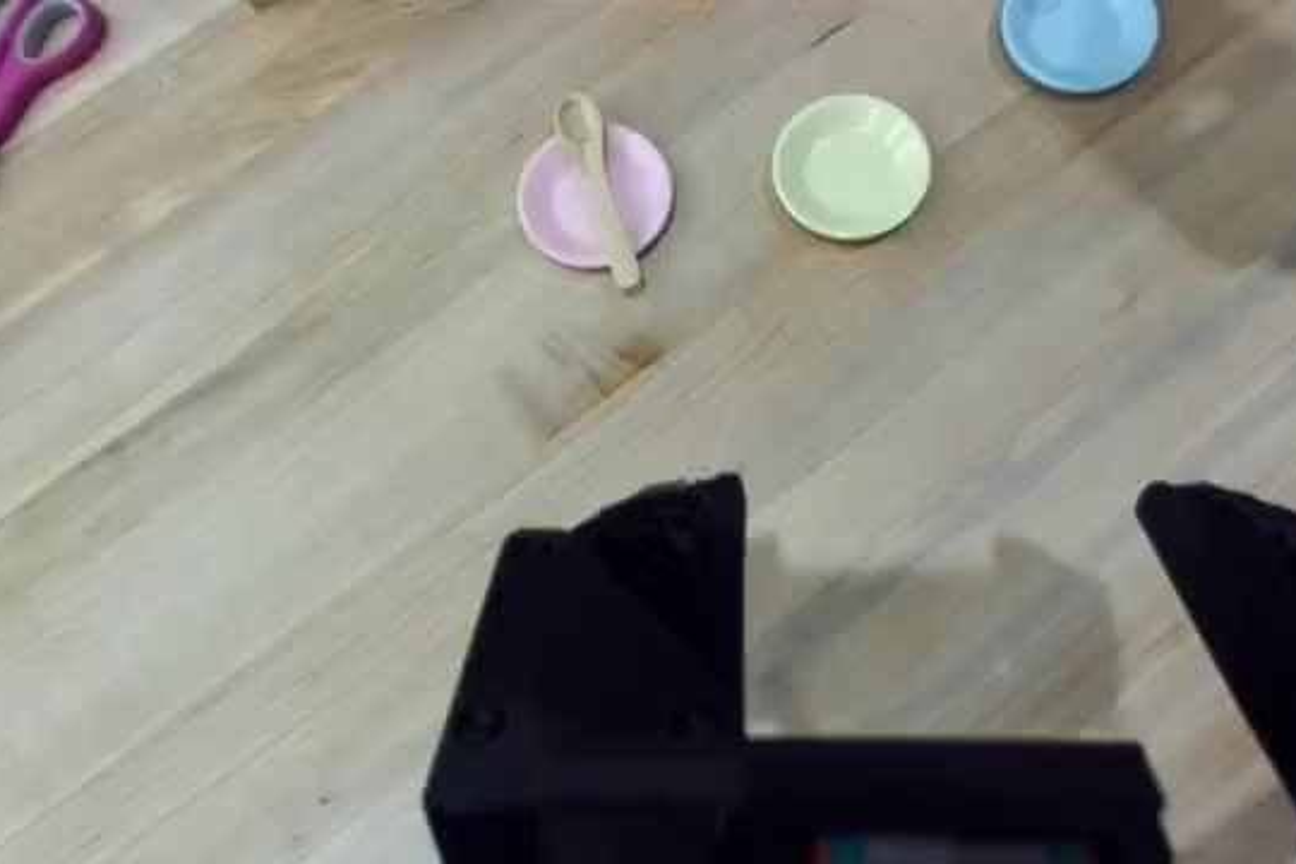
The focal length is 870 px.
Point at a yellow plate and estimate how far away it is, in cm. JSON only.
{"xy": [853, 147], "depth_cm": 44.8}
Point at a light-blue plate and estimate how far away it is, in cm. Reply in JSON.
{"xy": [1081, 44], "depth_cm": 45.3}
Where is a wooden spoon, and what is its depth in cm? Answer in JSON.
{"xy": [579, 118], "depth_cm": 46.3}
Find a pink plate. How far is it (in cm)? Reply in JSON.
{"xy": [553, 193], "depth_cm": 45.1}
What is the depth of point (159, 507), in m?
0.43
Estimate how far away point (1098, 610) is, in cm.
39.8
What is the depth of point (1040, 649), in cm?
39.6
